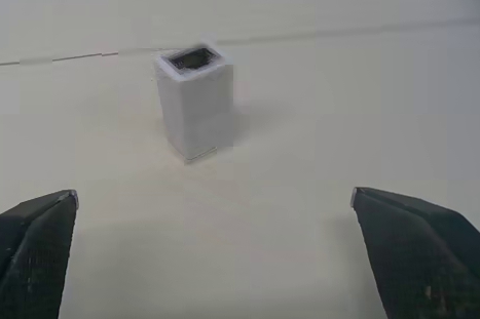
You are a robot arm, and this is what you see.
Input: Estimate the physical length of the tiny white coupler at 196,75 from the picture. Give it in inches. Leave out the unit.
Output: 1.5
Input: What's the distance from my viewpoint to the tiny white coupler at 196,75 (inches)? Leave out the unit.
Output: 4.9
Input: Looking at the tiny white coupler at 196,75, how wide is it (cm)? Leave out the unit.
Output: 2.5
